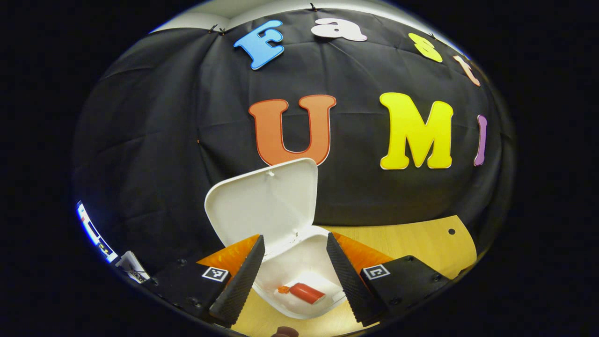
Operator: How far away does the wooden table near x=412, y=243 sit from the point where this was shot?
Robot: About 16.9in from the camera.
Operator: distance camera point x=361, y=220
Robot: That's 22.4in.
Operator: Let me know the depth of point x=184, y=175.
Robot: About 20.8in from the camera.
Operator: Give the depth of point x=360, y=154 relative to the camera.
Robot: Estimated at 18.3in.
